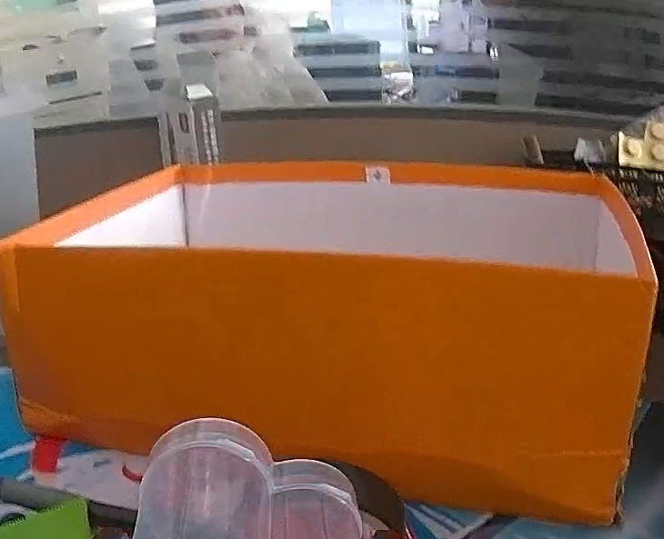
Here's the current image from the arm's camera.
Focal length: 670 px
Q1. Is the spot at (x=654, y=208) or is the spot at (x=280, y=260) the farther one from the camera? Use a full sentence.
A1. Of the spot at (x=654, y=208) and the spot at (x=280, y=260), the one with the larger depth is the spot at (x=654, y=208).

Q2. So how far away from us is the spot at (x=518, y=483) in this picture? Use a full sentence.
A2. The camera is separated from the spot at (x=518, y=483) by 24.5 centimetres.

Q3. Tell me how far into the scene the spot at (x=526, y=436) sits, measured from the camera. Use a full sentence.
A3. In this image, the depth of the spot at (x=526, y=436) is roughly 23.7 centimetres.

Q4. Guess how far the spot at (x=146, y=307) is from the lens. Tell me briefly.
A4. The depth of the spot at (x=146, y=307) is 26.9 centimetres.

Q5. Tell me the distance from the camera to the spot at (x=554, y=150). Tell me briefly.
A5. The spot at (x=554, y=150) sits 48.4 centimetres from the camera.

